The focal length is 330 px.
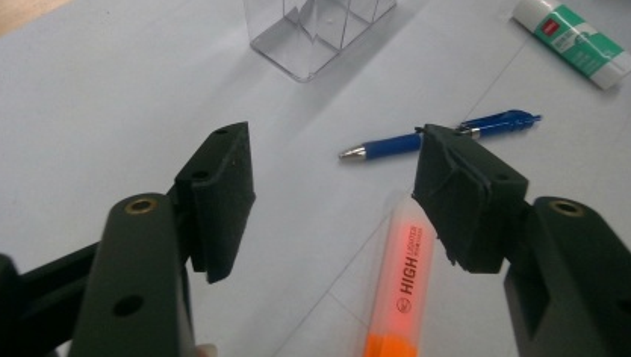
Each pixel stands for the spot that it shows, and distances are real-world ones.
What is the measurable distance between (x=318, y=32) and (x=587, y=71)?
209 millimetres

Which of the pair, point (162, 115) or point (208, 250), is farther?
point (162, 115)

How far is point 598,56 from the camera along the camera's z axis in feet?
0.794

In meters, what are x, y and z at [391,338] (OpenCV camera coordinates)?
(0.037, 0.077, 0.158)

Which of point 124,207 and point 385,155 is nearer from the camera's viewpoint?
point 124,207

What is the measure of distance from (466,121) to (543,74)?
92 mm

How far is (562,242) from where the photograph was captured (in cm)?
6.3

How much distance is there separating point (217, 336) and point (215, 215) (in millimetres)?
116

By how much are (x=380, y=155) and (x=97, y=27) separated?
237 millimetres

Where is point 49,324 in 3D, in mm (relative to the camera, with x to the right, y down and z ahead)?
(-52, 29, 63)

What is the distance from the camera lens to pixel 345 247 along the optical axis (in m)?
0.190

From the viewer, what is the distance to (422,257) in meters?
0.177

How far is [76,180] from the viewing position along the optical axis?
197mm

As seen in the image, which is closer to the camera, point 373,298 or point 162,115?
point 373,298

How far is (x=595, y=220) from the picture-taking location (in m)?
0.070

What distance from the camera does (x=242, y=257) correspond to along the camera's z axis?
18.4cm

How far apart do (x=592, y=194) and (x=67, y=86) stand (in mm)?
363

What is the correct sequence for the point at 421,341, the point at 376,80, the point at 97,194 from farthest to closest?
the point at 376,80 > the point at 97,194 > the point at 421,341

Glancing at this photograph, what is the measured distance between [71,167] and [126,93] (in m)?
0.062

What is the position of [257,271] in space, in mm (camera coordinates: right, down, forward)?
(-32, 52, 181)

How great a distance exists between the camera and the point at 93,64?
0.236 m

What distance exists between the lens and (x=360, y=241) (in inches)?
7.58

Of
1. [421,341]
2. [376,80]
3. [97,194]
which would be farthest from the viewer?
[376,80]
